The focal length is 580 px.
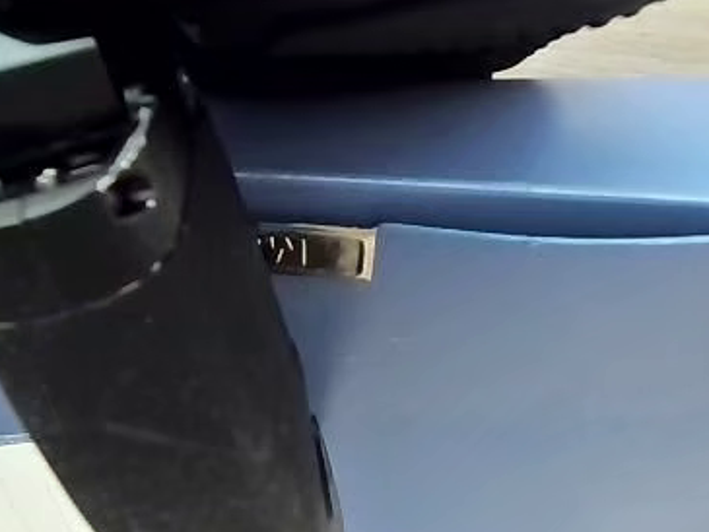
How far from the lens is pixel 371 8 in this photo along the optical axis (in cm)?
6.3

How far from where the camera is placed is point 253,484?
0.255 feet

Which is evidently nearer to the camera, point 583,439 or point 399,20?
point 399,20

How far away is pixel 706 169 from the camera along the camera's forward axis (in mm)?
98

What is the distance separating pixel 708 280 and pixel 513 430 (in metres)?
0.043

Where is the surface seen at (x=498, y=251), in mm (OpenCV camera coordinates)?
(21, -2, 91)

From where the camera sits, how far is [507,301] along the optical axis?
9.8cm

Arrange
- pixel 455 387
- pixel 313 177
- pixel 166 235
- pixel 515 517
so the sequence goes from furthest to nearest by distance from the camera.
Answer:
pixel 515 517
pixel 455 387
pixel 313 177
pixel 166 235

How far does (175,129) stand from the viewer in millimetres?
58

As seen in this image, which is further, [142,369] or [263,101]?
[263,101]

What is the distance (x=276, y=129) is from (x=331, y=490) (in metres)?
0.060

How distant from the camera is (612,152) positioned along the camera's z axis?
0.318 feet

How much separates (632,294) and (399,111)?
0.048 metres

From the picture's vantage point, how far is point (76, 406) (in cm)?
6.4

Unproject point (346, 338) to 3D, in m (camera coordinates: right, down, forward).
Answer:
(-0.001, 0.012, 0.098)

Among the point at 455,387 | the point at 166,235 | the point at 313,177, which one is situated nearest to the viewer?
the point at 166,235

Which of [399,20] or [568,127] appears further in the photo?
[568,127]

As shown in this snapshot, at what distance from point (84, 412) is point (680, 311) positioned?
0.307 feet

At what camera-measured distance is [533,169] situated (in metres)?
0.090

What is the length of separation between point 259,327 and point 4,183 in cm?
3.2

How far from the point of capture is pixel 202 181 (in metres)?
0.062

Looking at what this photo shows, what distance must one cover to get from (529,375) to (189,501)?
0.208 feet

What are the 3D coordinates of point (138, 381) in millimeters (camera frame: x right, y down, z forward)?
(-24, 13, 64)
